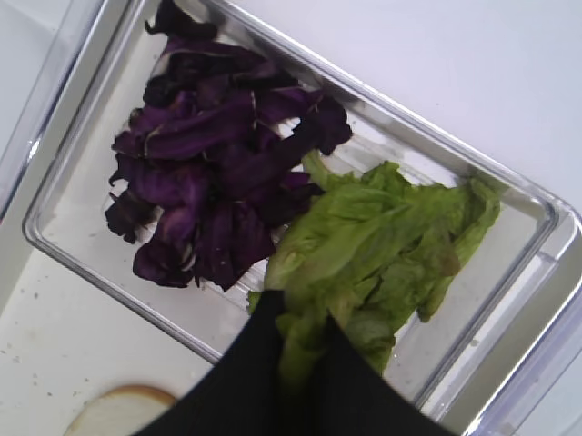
Estimate the distance from the camera to pixel column 246, row 401.
0.070 m
Tell me the distance from the camera to pixel column 181, row 248.
0.225 m
From where this photo was taken, how far away is pixel column 78, row 14?
0.232 m
Depth to pixel column 339, row 170, please.
0.226 m
